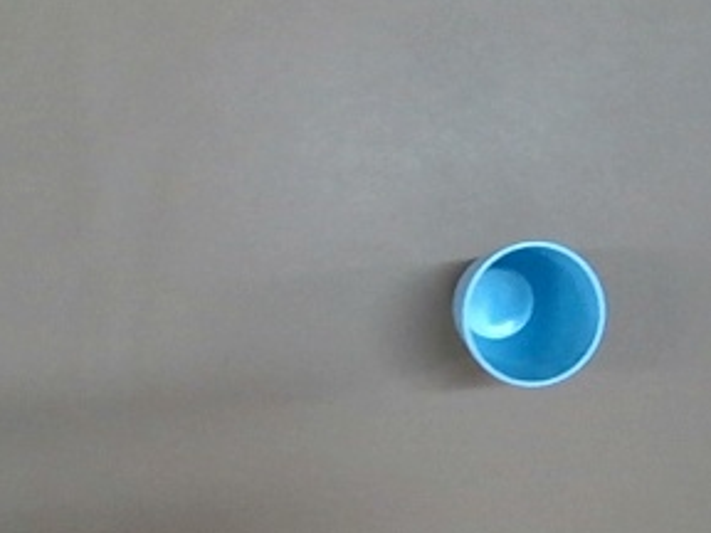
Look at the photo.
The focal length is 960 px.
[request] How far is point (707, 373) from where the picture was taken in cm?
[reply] 62.9 cm.
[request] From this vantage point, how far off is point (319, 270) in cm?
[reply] 61.4 cm.
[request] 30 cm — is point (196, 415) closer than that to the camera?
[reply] No.
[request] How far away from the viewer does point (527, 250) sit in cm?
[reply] 56.9 cm.
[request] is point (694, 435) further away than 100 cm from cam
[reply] No.
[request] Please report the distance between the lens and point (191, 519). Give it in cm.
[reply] 61.5 cm.
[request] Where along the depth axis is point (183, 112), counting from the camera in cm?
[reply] 60.5 cm.
